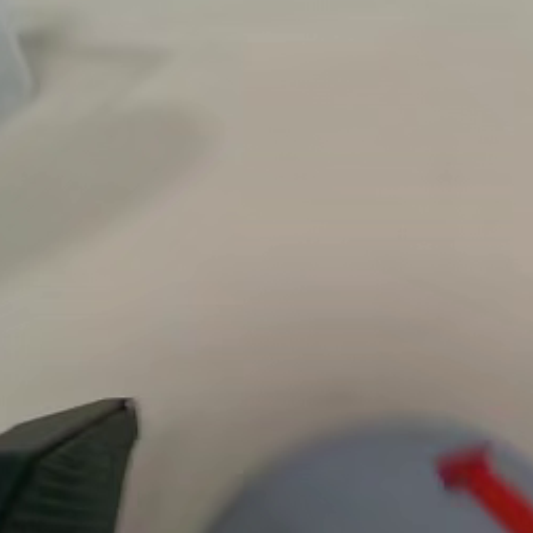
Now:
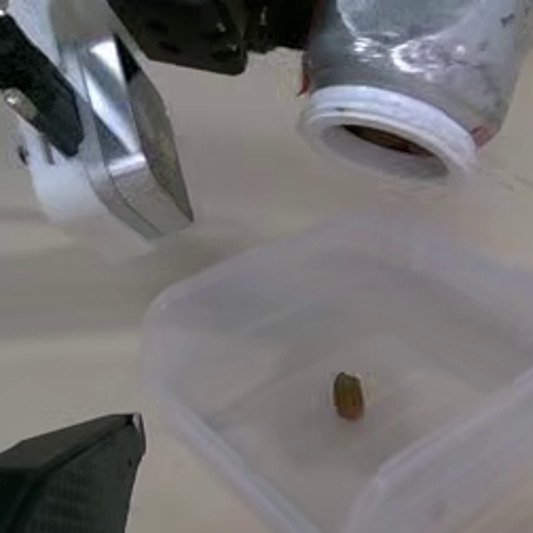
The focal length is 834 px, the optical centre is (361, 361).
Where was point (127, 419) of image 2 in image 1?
on the gripper
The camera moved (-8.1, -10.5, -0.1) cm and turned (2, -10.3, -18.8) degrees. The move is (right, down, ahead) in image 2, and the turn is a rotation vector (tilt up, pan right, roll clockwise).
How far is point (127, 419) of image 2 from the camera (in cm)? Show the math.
In image 1: it moves with the camera, so can't triangulate
Estimated depth ≈ 10.1 cm
